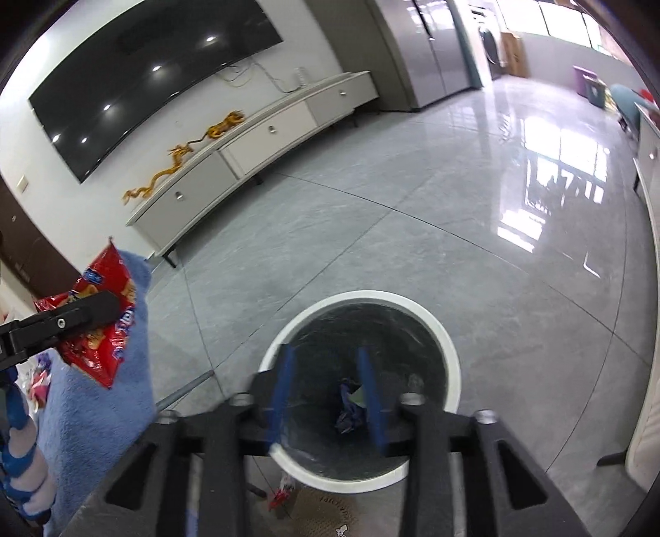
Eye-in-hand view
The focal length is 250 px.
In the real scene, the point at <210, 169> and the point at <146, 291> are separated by 95.3 cm, point to point.
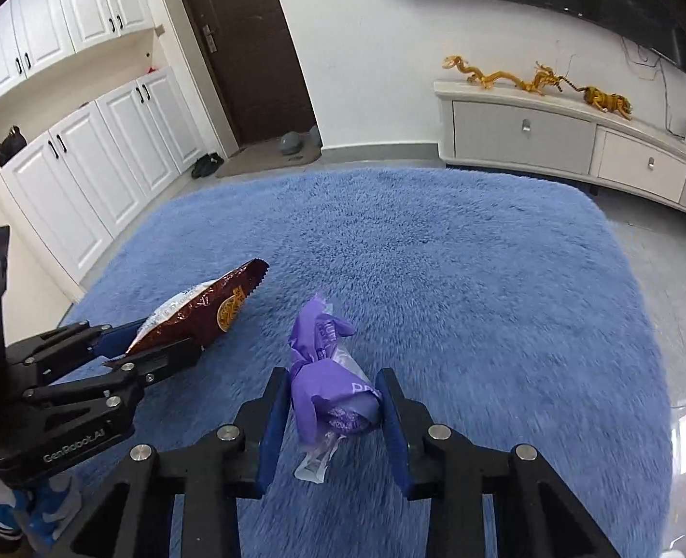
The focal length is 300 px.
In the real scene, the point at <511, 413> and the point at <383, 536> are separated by 8.1 cm, point to point.
